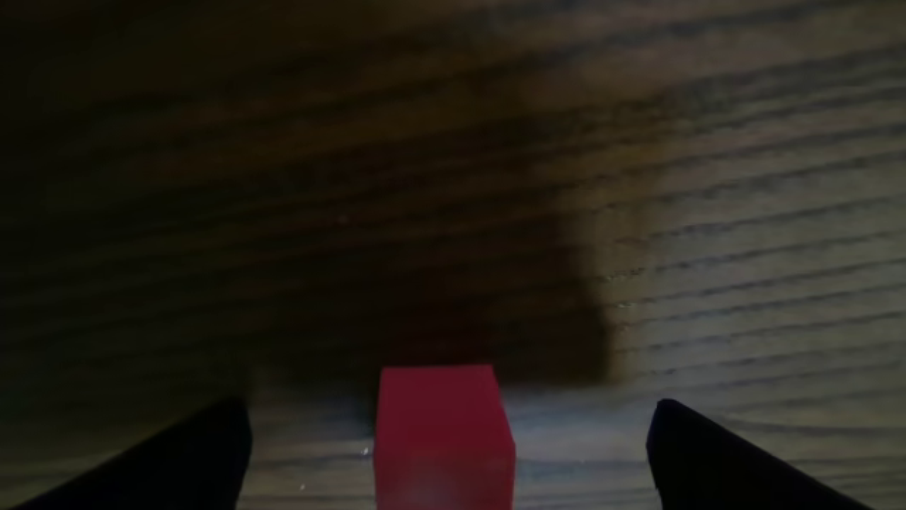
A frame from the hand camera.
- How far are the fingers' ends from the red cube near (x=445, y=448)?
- The red cube near (x=445, y=448) is 1.9 centimeters away.
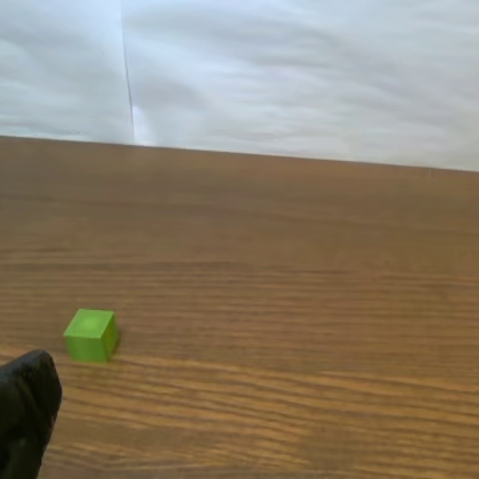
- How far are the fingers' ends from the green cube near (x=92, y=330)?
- The green cube near (x=92, y=330) is 24.2 centimeters away.
